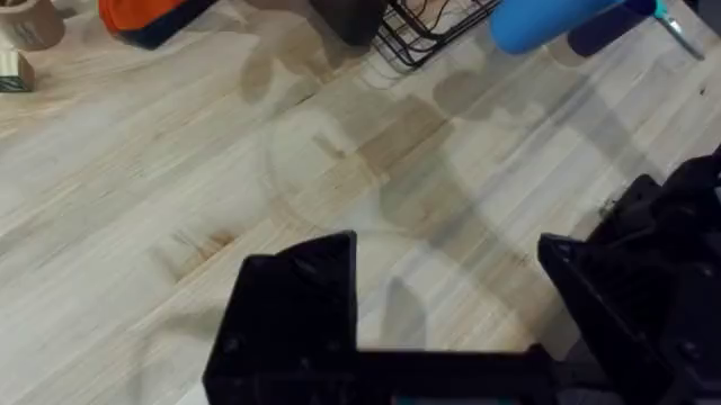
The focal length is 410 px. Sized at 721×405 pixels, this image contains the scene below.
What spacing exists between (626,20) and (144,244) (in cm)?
68.8

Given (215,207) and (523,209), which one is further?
(523,209)

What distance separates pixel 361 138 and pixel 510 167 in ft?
0.70

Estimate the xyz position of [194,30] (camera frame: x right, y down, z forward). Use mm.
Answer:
(-203, -219, 511)

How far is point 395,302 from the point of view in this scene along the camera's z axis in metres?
0.47

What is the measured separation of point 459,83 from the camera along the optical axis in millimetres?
587

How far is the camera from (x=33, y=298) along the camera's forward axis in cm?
38.6

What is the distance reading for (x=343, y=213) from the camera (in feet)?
1.59

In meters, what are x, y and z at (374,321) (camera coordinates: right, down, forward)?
(0.019, 0.128, 0.456)

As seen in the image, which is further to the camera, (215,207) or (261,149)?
(261,149)

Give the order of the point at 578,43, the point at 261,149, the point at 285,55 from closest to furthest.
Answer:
the point at 261,149
the point at 285,55
the point at 578,43

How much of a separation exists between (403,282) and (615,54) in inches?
21.79

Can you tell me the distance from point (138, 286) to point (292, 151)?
0.22 meters

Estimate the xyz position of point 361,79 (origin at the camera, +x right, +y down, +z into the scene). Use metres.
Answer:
(0.005, -0.170, 0.549)

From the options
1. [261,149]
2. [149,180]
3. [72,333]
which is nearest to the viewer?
[72,333]

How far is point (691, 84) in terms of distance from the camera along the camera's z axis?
712mm

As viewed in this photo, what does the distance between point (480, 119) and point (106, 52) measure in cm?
47.8

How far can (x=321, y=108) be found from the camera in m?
0.52

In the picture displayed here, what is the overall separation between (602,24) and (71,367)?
78.4cm

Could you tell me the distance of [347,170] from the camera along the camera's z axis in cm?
50.3

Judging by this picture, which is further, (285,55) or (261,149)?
(285,55)

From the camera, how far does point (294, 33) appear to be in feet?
1.79

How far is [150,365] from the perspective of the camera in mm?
392
